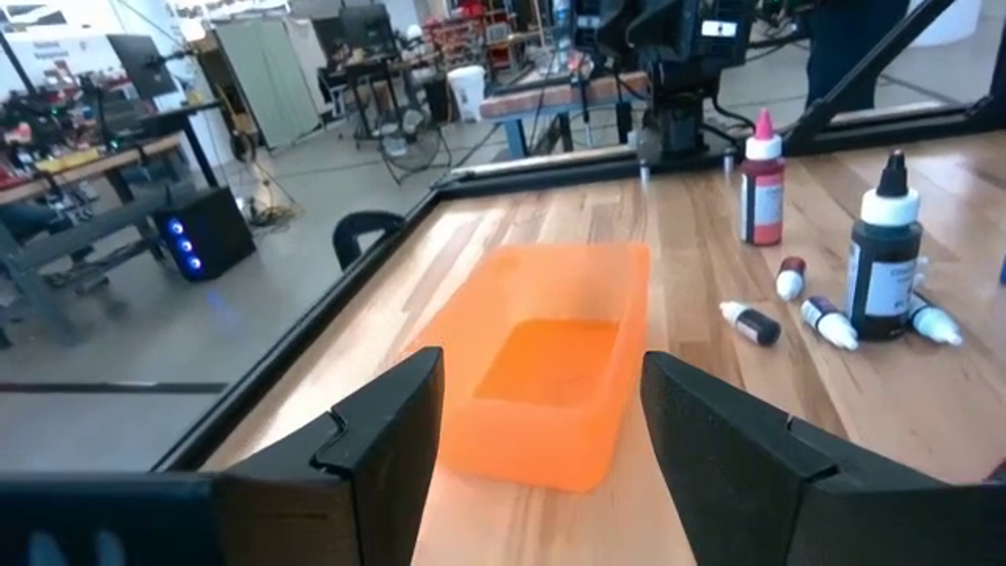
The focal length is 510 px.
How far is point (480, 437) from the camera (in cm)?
29.2
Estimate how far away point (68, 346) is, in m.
2.716
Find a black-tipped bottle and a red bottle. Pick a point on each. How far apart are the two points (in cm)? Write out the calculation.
Black-tipped bottle: at (885, 228), depth ≈ 29.7 cm
Red bottle: at (763, 167), depth ≈ 43.9 cm
Offset across the image ≈ 6.9 cm
Depth offset = 43.9 - 29.7 = 14.2 cm
Total distance = √(offset across the image² + depth offset²) = √(6.9² + 14.2²) = 15.8 cm
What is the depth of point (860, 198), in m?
0.513
